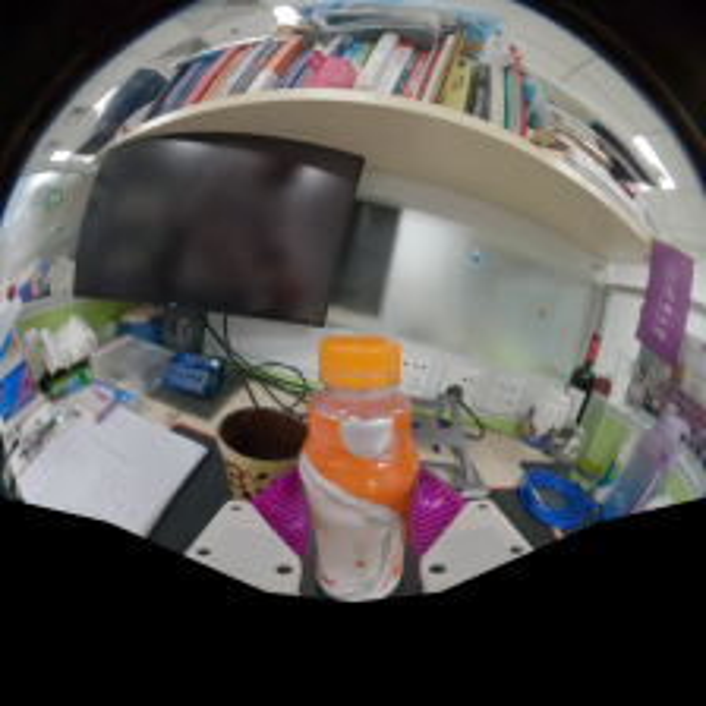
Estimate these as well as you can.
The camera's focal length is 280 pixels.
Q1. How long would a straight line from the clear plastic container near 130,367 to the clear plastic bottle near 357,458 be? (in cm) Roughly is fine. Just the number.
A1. 44

